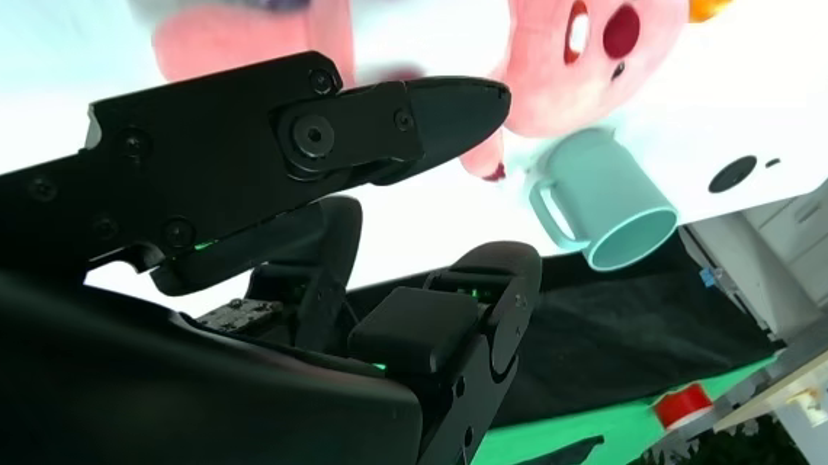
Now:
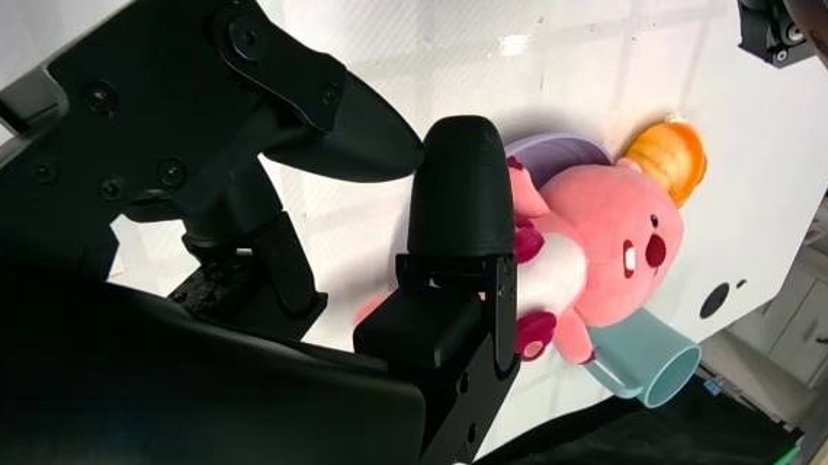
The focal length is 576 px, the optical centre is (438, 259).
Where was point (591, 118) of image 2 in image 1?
out of view
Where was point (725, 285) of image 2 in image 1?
[752, 159]
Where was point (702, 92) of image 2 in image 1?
out of view
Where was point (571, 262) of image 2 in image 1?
[482, 14]
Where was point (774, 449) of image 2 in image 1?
[748, 354]
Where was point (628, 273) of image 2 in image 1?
[569, 57]
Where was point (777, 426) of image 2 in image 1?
[761, 333]
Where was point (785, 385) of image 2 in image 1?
[793, 297]
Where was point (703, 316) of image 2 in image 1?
[713, 189]
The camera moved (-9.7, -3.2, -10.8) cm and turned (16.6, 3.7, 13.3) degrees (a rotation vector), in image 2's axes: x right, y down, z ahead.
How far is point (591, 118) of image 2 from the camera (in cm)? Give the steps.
Same point in image 1: out of view, so can't triangulate
Estimated depth: about 44.1 cm
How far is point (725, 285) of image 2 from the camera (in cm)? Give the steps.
Same point in image 1: (752, 159)
Lens distortion: small
With the camera's turn undone = (752, 159) rotated by (-16.6, -3.7, -13.3) degrees = (688, 264)
Disparity in x = 688 - 725 = -37 px
Pixels from centre = 688 - 438 = 250 px
Depth = (focal length * move right - pixels from centre * move ahead) / disparity = (576 * (-9.7) - 250 * (-10.8)) / (-37) = (-5587.2 - (-2700)) / (-37) = -2887.2 / (-37) = 78.0 cm
